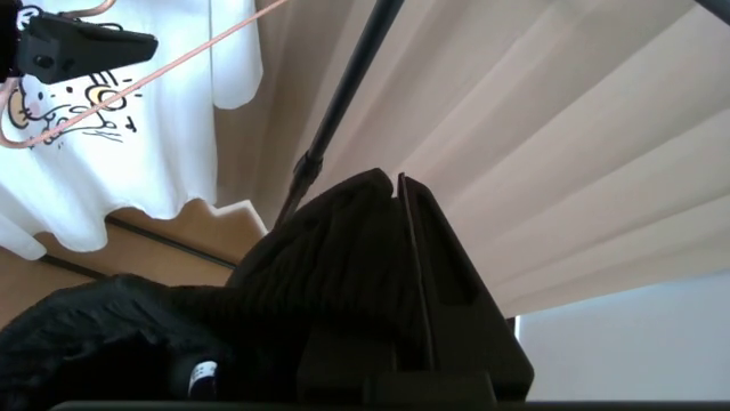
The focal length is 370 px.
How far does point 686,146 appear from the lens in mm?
638

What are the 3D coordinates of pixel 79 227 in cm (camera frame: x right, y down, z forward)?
(-56.3, 4.1, 72.6)

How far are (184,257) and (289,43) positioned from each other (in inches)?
30.92

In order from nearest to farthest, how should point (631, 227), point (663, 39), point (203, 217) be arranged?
point (663, 39) < point (631, 227) < point (203, 217)

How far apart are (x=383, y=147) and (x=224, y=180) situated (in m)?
0.556

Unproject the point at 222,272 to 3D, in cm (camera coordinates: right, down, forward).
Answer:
(-45.8, 21.1, 119.7)

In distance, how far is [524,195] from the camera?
0.845m

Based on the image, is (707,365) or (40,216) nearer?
(40,216)

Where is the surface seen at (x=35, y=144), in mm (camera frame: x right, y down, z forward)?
(-468, -88, 523)

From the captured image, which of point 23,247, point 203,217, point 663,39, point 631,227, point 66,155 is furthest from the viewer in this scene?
point 203,217

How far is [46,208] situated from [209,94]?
14.10 inches

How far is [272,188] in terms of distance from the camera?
1124mm

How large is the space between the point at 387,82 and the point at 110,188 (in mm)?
610

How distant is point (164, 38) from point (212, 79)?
106 millimetres

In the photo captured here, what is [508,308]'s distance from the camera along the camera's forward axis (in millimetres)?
1400

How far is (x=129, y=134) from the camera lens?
2.023ft

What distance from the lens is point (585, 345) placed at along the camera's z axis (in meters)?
1.116

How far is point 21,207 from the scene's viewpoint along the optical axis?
64.0cm

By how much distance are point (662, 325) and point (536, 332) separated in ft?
1.400

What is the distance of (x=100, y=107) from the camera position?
1.823 ft

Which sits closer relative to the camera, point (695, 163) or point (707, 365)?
point (695, 163)

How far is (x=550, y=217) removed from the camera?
890 mm

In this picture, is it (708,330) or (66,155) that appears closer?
(66,155)
